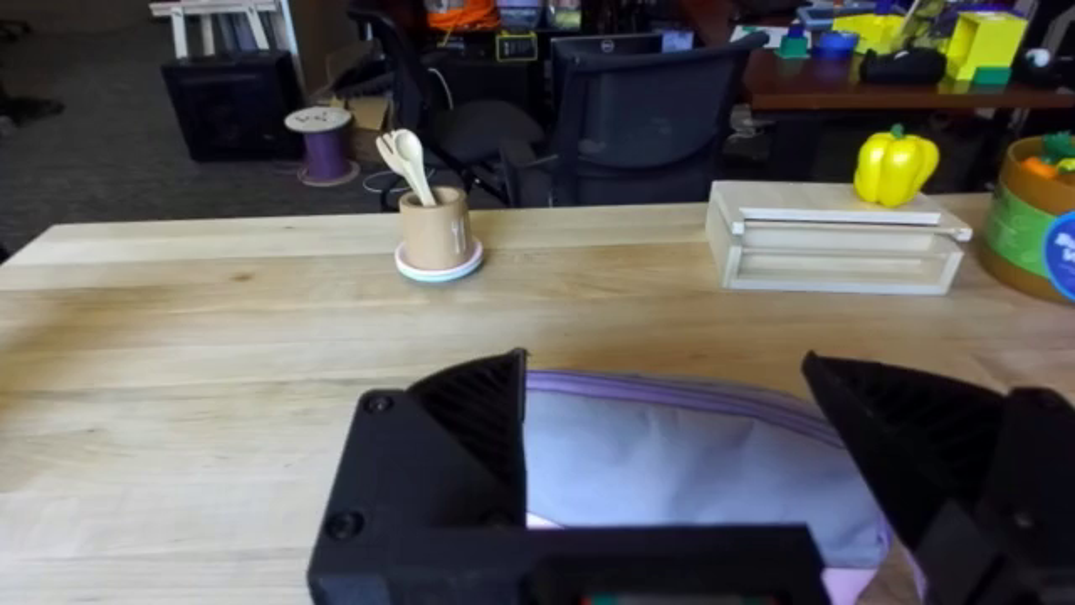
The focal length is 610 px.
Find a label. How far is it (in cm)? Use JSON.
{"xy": [1059, 252], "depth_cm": 47.7}
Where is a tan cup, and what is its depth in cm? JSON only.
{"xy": [439, 242], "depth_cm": 51.2}
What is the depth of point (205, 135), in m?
3.035
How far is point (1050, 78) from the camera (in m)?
1.457
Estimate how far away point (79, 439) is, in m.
0.380
